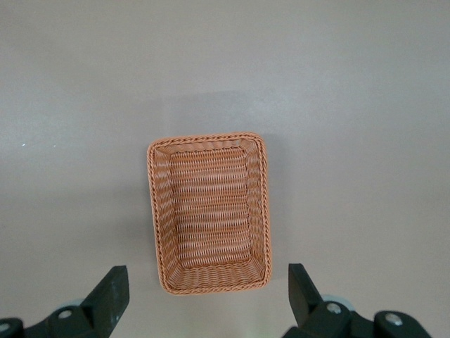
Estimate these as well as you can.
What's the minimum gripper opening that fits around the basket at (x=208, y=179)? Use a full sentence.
The true width of the basket at (x=208, y=179) is 24.0 cm.
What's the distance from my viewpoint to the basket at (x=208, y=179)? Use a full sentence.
The z-distance from the camera to the basket at (x=208, y=179) is 61.4 cm.
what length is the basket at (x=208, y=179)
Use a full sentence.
The overall length of the basket at (x=208, y=179) works out to 34.0 cm.
